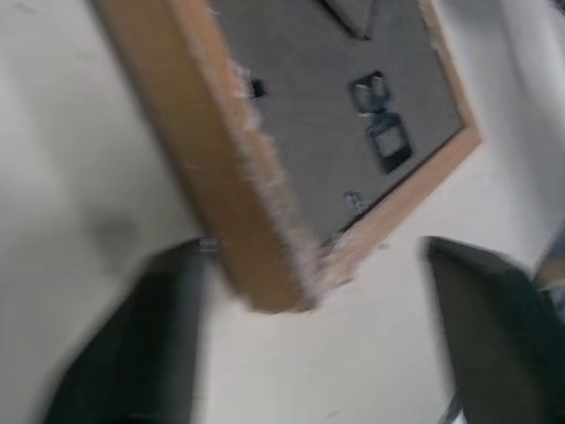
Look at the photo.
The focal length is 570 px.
Which is nearer to the camera, would you say: point (264, 217) or point (154, 308)?
It looks like point (154, 308) is nearer.
Which is nearer to the camera, would you say: point (197, 105) or point (544, 75)?
It looks like point (197, 105) is nearer.
Which is nearer to the camera, would you say: point (164, 215) or point (342, 0)?
It looks like point (164, 215) is nearer.
How far into the scene is point (331, 206), counting from the camera? Report lengths in inches.
Somewhere near 5.3 inches.
Compute the norm of the vector from point (264, 217) to point (544, 75). Report lengths in inches.
Close to 11.1 inches.
